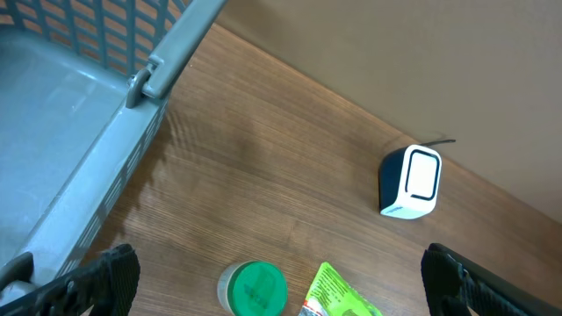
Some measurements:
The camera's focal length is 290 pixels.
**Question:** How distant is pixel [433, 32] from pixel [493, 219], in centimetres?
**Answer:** roughly 48.4 cm

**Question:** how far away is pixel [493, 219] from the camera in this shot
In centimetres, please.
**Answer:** roughly 65.1 cm

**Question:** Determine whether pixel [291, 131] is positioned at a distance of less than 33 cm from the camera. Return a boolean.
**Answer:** false

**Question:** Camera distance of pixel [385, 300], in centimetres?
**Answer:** roughly 47.3 cm

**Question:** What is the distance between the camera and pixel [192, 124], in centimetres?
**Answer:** roughly 44.3 cm

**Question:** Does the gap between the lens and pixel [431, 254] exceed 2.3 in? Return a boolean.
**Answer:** true

